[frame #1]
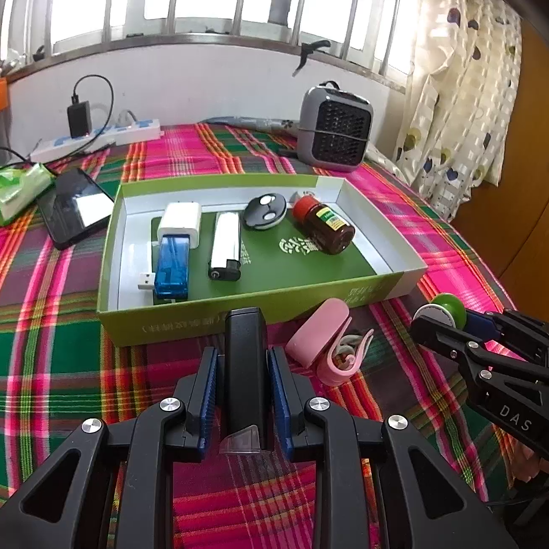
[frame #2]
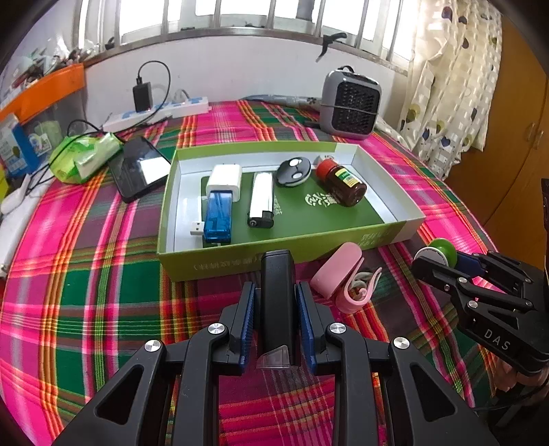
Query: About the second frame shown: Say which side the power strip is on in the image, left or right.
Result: left
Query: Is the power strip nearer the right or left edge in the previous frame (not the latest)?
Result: left
